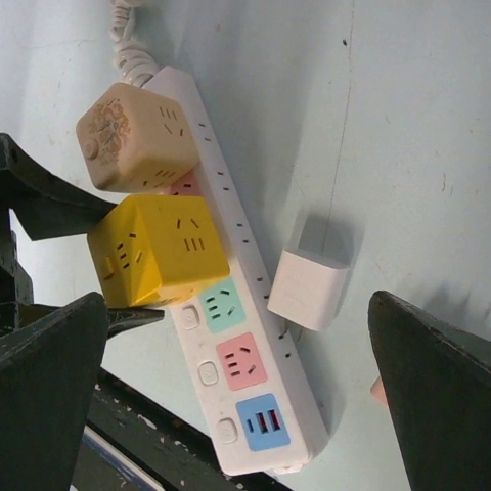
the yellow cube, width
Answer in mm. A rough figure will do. 79 mm.
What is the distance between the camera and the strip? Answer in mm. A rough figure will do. 298 mm.
